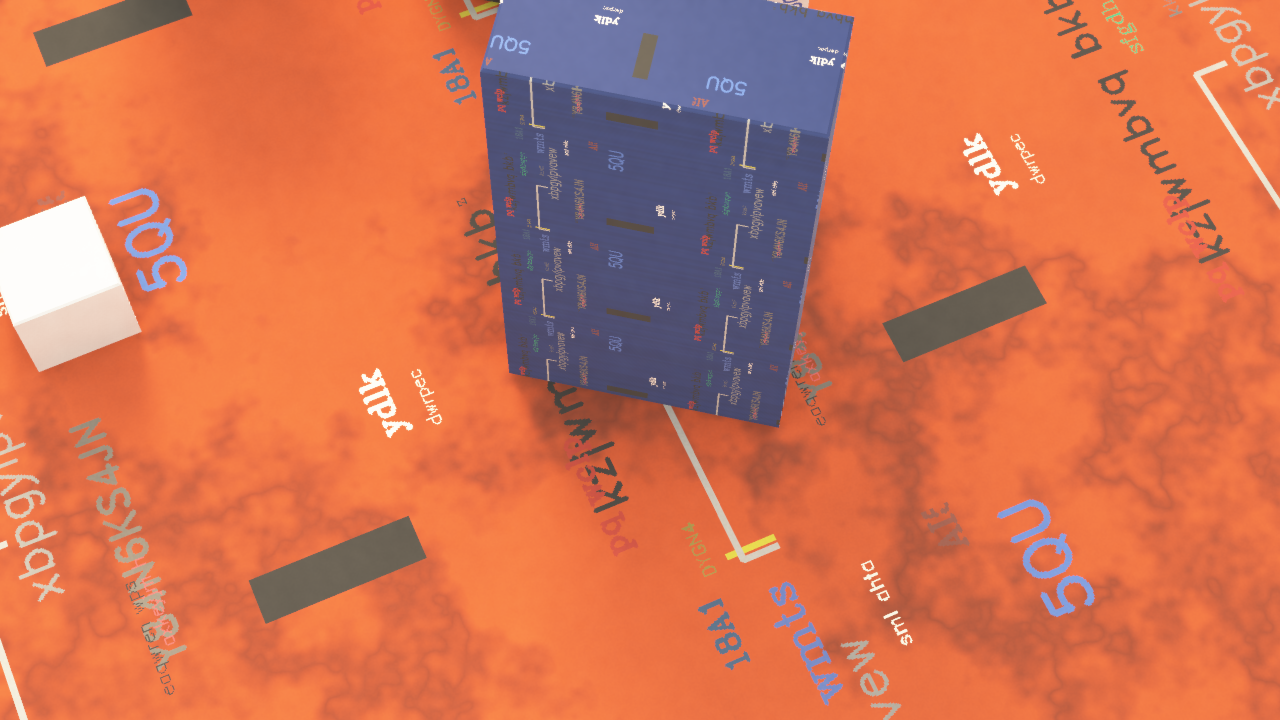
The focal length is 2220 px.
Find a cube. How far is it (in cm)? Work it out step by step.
Location: (62, 285)
Edge pixels: (32, 216), (87, 352)
Size in pixels = √((87 - 32)² + (352 - 216)²) = 147 px
Physical size ≈ 4.8 cm
Distance from the camera = focal length · physical size / size in pixels = 2220 · 4.8 / 147 = 72.5 cm
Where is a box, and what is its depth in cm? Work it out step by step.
Location: (660, 191)
Edge pixels: (489, 163), (817, 221)
Size in pixels = √((817 - 489)² + (221 - 163)²) = 333 px
Physical size ≈ 9.1 cm
Distance from the camera = focal length · physical size / size in pixels = 2220 · 9.1 / 333 = 60.7 cm
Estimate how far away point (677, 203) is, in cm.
60.6
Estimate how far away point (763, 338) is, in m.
0.670
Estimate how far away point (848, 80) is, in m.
0.784
